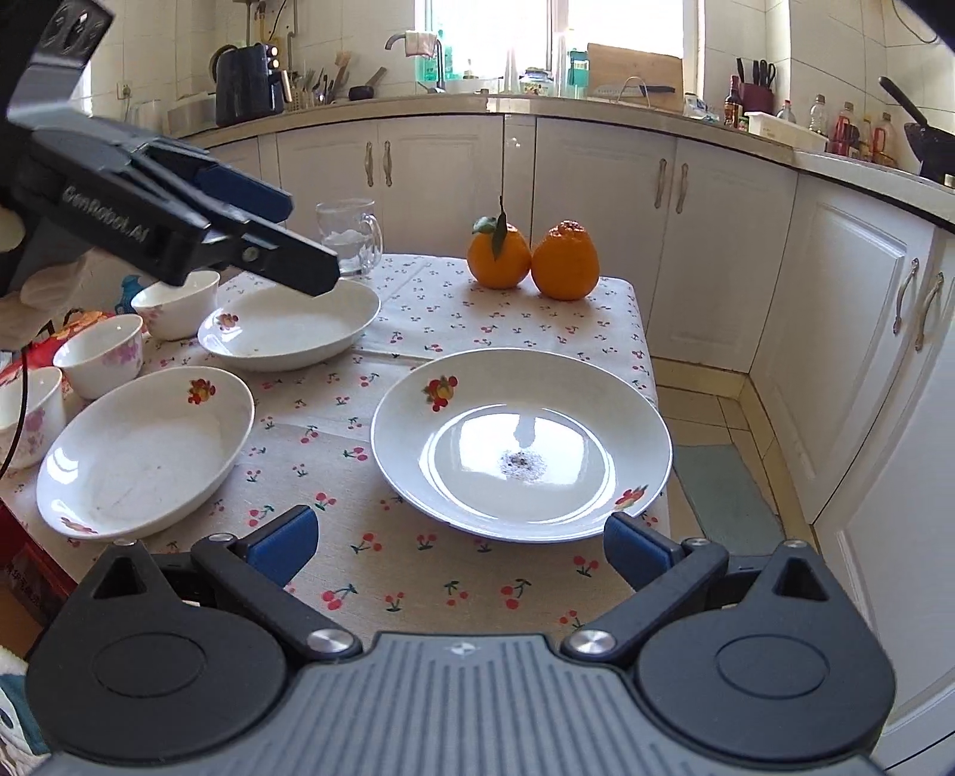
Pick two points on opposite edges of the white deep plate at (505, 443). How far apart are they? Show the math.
True size ≈ 17.2 cm
Edge pixels: (372, 425), (671, 465)
Apparent size = √((671 − 372)² + (465 − 425)²) = 302 px
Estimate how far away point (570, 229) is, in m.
0.458
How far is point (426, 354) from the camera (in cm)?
39.4
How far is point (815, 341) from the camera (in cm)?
80.6
